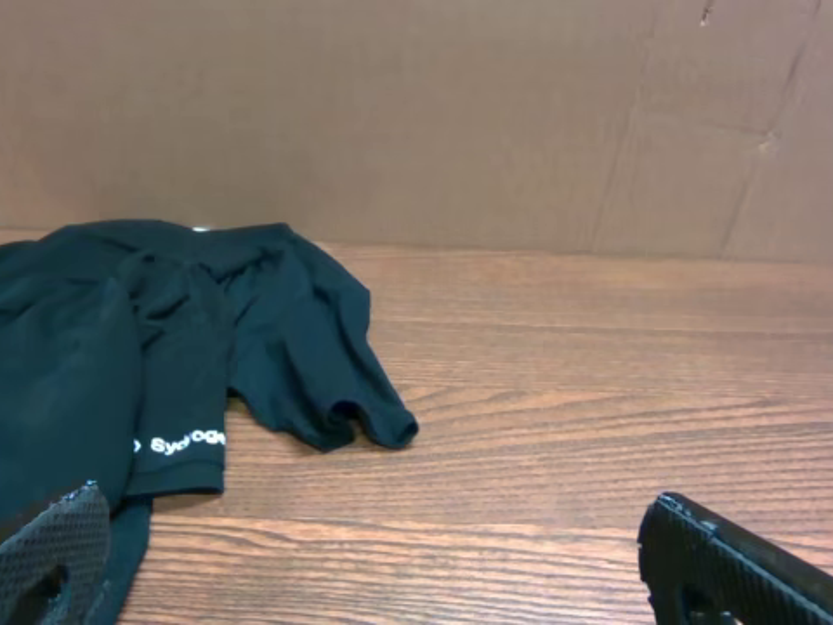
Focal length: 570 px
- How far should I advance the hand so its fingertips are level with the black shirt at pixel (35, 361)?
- 0.25 m
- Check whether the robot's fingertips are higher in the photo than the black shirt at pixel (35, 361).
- No
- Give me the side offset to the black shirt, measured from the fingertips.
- Left by 0.23 m
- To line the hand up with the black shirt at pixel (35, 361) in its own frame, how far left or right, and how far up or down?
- Left by 0.23 m / down by 0.12 m
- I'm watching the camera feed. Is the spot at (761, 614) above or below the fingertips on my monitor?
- Below
